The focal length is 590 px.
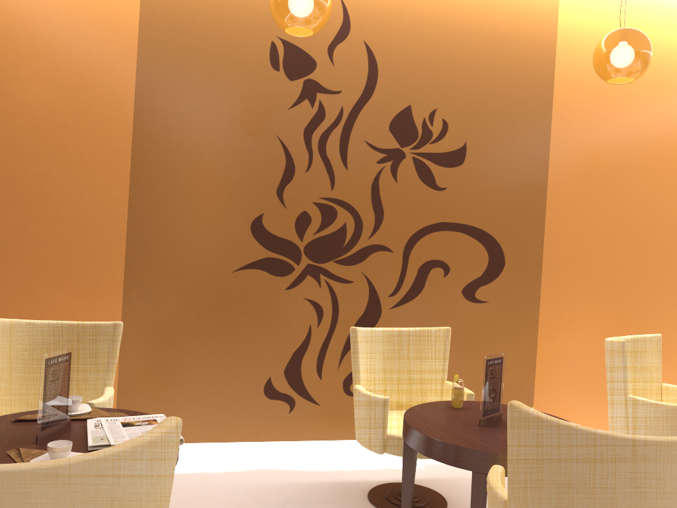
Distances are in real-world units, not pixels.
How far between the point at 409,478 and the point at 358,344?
2.83ft

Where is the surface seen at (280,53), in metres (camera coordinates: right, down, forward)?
(-0.40, -1.39, 4.08)

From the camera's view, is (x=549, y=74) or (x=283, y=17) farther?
(x=549, y=74)

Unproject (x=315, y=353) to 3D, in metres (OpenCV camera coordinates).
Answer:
(-0.16, 0.71, 4.19)

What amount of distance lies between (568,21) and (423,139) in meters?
1.56

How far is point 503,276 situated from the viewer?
4.53 m

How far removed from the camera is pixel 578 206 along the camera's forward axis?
467 cm

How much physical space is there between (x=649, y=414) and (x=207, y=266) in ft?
9.70

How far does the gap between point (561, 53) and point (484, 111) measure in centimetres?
82

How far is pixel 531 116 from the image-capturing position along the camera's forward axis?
4.56 m

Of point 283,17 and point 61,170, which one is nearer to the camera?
point 283,17

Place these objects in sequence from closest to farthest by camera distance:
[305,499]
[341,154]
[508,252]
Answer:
[305,499], [341,154], [508,252]

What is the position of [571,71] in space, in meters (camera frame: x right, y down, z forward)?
(1.84, -1.44, 4.63)

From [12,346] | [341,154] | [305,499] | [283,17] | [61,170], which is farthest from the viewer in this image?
[341,154]

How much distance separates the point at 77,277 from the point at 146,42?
1.60 metres

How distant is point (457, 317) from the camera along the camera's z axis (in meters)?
4.45

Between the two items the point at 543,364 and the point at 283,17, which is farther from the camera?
the point at 543,364

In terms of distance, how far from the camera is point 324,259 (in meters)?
4.19

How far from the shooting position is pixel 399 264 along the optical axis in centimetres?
432

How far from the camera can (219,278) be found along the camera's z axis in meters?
4.01

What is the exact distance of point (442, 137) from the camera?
4382 mm

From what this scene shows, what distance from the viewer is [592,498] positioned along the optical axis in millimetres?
1750

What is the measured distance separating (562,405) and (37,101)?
4.40 m
